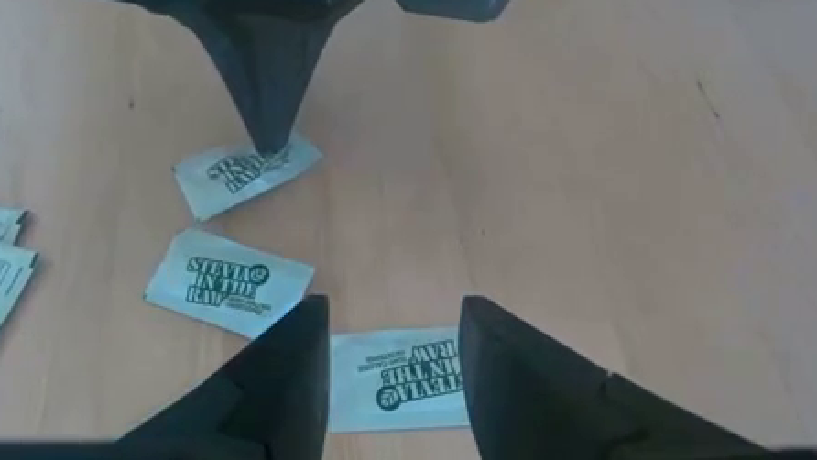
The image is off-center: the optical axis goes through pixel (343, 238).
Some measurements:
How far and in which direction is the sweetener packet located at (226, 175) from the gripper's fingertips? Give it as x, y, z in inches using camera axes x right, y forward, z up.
(-2.3, 5.9, 1.7)

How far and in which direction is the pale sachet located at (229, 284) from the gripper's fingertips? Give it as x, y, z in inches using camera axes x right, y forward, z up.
(-2.1, 5.0, -0.1)

